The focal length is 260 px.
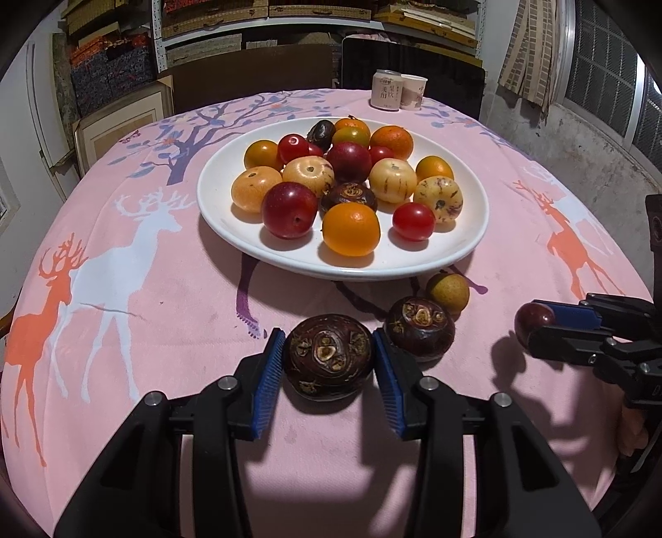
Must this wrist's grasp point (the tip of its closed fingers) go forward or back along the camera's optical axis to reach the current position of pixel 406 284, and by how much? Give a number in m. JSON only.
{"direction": "forward", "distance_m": 0.037}

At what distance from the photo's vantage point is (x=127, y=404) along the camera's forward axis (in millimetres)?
100

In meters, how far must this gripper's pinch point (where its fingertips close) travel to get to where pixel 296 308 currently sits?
0.03

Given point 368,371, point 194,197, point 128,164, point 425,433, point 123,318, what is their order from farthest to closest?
point 128,164
point 194,197
point 123,318
point 368,371
point 425,433

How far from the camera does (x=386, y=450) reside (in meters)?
0.10

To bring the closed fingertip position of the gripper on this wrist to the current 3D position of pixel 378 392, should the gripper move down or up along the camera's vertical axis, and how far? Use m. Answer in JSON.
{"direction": "down", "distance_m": 0.028}

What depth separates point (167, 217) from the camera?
20.4cm

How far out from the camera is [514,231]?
0.690 ft

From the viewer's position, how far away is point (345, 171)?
0.20 metres

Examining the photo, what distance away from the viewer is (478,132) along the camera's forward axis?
401 mm

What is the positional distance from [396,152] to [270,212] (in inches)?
6.34

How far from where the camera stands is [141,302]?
14.6cm

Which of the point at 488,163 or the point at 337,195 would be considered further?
the point at 488,163

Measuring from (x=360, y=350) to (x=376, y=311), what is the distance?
0.176 feet

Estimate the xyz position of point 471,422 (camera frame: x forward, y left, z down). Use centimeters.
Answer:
(6.1, -4.6, 4.8)

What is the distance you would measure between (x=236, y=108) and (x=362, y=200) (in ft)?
1.52

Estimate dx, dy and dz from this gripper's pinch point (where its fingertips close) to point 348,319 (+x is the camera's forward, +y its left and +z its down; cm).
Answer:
(-1.5, -1.0, -1.3)

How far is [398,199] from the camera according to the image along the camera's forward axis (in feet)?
0.66

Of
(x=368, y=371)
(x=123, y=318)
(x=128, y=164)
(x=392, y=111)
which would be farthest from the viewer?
(x=392, y=111)

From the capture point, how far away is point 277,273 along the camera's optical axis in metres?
0.17

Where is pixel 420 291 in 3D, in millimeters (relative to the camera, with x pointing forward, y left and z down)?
(165, -63, 12)

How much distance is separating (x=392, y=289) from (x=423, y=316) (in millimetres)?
39

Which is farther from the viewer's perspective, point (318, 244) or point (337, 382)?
point (318, 244)

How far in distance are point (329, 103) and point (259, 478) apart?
0.59m

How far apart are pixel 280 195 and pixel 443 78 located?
5.359 ft

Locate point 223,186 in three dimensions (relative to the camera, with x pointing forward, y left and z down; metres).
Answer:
(0.206, 0.093, -0.077)

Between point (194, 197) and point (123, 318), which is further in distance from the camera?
point (194, 197)
